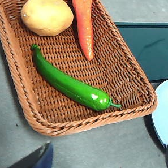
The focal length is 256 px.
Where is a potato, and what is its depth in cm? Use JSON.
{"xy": [46, 16], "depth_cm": 40.1}
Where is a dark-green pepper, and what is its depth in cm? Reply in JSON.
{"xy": [73, 85], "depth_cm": 37.1}
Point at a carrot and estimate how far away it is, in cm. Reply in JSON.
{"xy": [82, 16], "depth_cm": 44.5}
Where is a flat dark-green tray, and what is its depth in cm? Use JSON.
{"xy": [167, 50], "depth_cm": 56.5}
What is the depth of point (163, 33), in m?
0.596
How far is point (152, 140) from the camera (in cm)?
41.4
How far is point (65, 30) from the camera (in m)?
0.475
